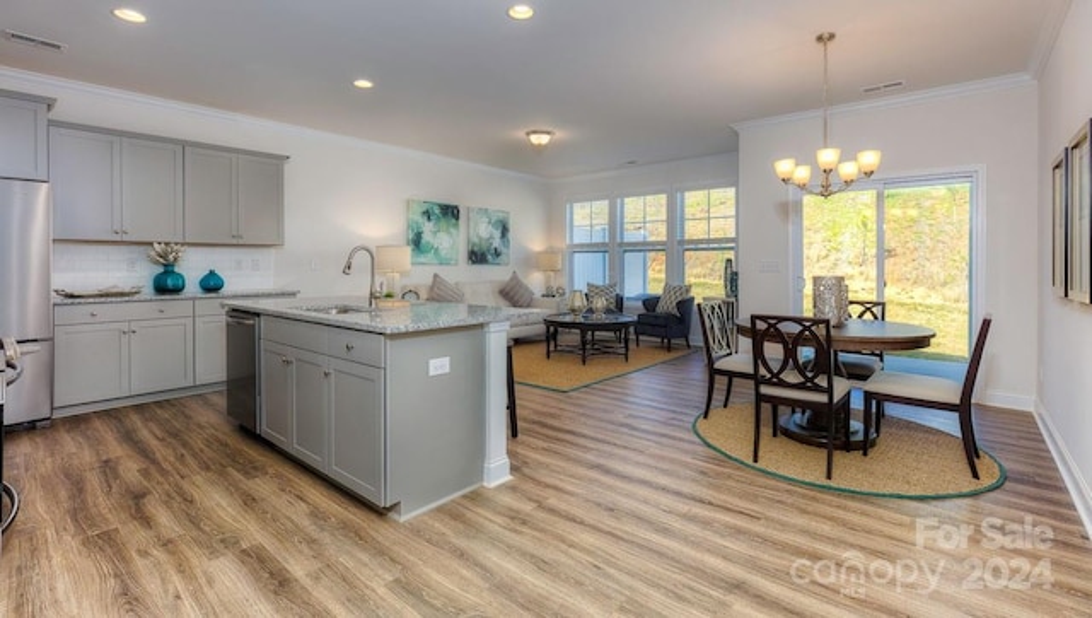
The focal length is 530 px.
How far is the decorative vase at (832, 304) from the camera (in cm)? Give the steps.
Edge pixels: (833, 275), (833, 326)
Real size: about 34.2 cm
Size in pixels = 326 - 275 = 51 px
Depth = focal length * real size / size in pixels = 530 * 34.2 / 51 = 355.4 cm
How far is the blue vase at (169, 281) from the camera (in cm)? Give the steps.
Edge pixels: (152, 281), (186, 281)
Real size: about 30.3 cm
Size in pixels = 186 - 152 = 34 px
Depth = focal length * real size / size in pixels = 530 * 30.3 / 34 = 472.3 cm
